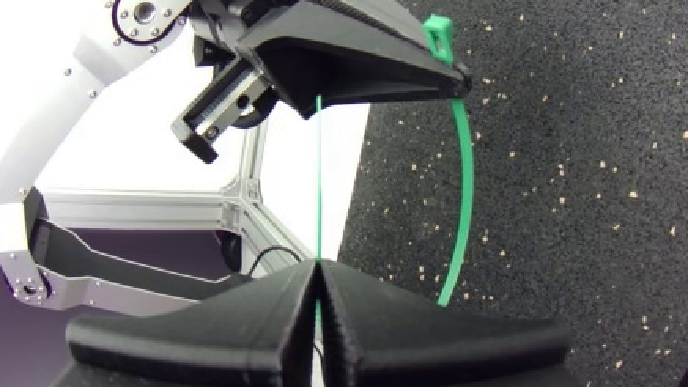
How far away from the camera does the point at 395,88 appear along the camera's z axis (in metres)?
0.135

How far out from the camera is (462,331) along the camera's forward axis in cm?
4.6

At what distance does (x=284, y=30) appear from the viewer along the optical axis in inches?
5.06

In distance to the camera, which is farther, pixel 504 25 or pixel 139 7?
pixel 504 25

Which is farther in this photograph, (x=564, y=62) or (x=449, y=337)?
(x=564, y=62)

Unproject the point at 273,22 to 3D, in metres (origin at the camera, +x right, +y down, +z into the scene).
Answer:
(-0.028, -0.069, 0.132)

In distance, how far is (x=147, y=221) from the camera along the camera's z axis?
660 millimetres

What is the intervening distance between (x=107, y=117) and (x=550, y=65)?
71.9 cm

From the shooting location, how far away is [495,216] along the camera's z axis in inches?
11.37

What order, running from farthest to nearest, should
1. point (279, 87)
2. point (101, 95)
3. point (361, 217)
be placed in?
point (101, 95)
point (361, 217)
point (279, 87)

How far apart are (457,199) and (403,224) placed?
0.078m

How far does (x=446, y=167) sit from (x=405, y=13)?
0.232 m

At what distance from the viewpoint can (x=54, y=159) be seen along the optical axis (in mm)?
543

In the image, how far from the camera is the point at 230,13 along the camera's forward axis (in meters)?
0.148

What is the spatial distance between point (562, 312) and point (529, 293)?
0.034 metres

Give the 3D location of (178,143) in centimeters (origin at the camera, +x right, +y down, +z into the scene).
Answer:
(-34.3, -10.1, 68.4)

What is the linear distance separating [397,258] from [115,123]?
1.932 ft

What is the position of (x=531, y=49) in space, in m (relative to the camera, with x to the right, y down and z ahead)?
(0.157, -0.116, 0.250)

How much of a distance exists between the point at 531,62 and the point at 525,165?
0.086 metres

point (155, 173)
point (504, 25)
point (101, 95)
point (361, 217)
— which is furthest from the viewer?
point (155, 173)

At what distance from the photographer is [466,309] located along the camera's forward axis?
308 millimetres

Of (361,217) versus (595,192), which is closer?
(595,192)

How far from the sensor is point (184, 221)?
0.704 m
